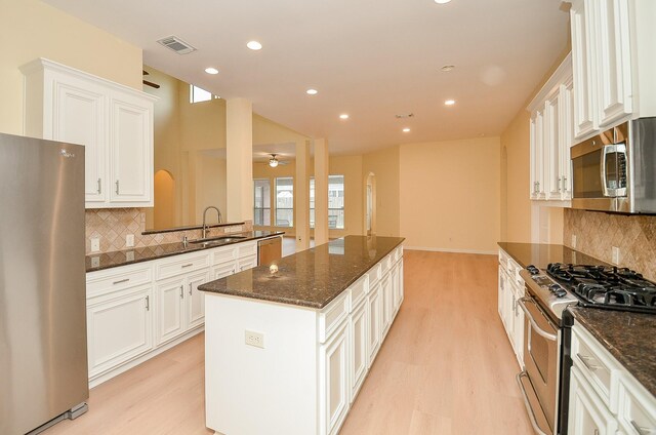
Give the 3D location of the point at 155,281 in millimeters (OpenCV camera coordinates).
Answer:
(-1466, 544, 2729)

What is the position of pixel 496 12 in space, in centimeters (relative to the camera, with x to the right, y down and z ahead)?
(141, -171, 269)

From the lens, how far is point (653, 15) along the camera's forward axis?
4.37 ft

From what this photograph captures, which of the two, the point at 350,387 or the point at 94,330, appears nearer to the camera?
the point at 350,387

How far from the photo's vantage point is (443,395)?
2.27 m

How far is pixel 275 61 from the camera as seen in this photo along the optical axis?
11.7 ft

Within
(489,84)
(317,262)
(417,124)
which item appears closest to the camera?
(317,262)

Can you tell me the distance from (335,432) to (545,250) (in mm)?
2544

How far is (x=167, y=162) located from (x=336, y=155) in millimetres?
5185

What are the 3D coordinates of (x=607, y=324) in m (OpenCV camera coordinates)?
(1.10, 0.42, 1.26)

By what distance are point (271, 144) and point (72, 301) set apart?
6433 mm

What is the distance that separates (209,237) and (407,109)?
3720mm

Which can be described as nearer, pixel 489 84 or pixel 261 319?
pixel 261 319

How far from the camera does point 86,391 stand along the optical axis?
2.10 metres

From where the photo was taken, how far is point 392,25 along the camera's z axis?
286 centimetres

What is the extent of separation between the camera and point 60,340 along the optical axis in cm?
195

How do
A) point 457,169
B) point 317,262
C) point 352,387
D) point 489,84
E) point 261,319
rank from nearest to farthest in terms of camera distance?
point 261,319, point 352,387, point 317,262, point 489,84, point 457,169

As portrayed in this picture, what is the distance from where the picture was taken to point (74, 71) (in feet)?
8.03

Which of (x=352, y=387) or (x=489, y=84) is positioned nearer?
(x=352, y=387)

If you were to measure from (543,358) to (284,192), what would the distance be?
1083cm

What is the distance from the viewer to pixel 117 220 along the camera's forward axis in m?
3.00

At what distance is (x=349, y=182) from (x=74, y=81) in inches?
353

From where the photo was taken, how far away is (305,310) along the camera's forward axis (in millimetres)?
1553
